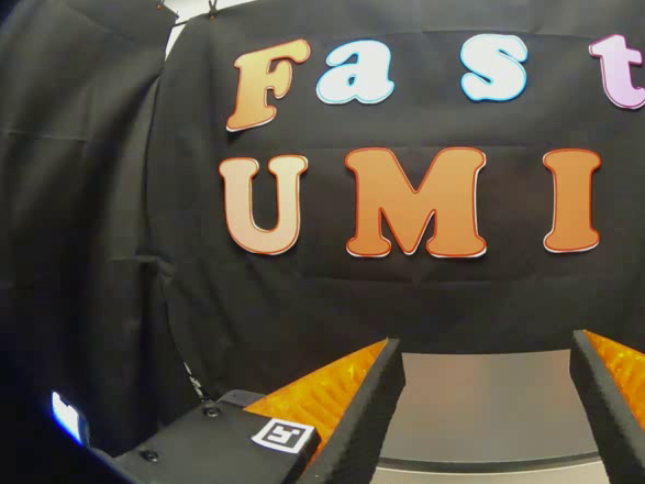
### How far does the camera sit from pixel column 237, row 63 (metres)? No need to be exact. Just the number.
1.12

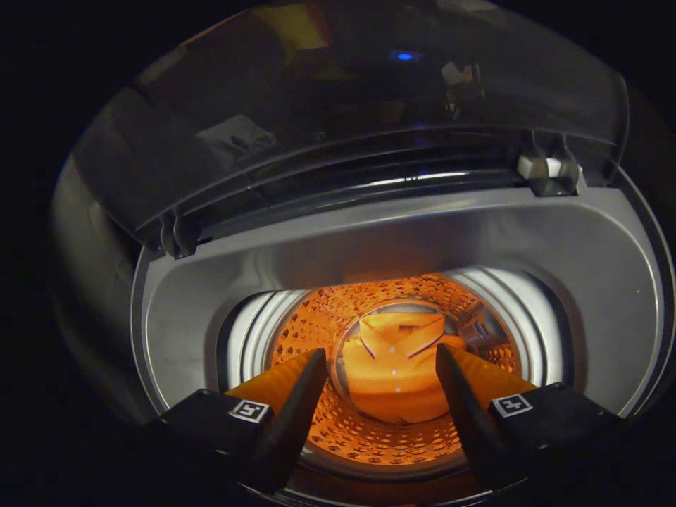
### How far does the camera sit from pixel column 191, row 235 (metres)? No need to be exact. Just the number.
0.13

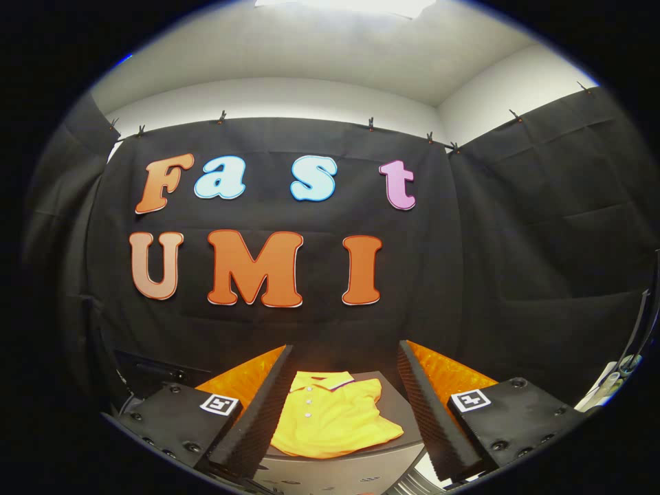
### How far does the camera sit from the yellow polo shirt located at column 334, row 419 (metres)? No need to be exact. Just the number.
0.26

